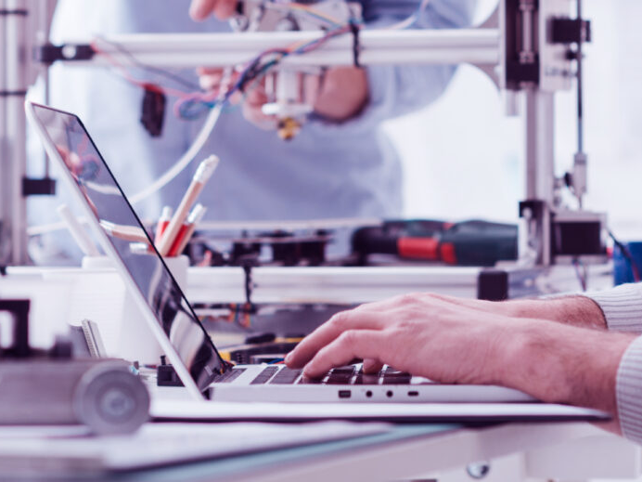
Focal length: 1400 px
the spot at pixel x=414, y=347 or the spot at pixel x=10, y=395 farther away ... spot at pixel x=414, y=347
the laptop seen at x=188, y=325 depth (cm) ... 90.7
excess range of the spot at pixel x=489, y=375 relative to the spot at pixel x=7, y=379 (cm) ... 21.3
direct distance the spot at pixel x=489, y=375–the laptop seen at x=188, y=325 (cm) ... 20.5
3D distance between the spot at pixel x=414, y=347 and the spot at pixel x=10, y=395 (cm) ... 31.3
